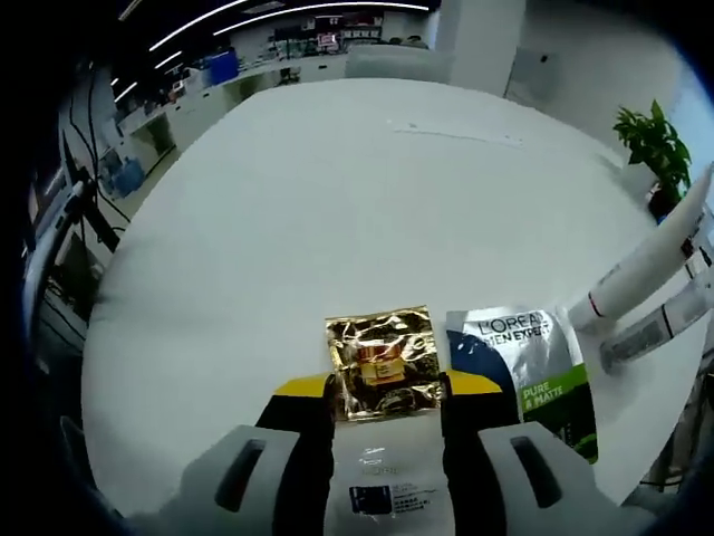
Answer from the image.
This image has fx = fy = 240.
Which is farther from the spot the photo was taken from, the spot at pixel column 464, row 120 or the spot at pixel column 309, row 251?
spot at pixel column 464, row 120
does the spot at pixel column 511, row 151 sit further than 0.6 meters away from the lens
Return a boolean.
false
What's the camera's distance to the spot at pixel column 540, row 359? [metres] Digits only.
0.135
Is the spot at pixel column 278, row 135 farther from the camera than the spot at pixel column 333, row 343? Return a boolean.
true
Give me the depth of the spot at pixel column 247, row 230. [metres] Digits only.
0.197
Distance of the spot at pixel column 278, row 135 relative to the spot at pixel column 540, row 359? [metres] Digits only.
0.451
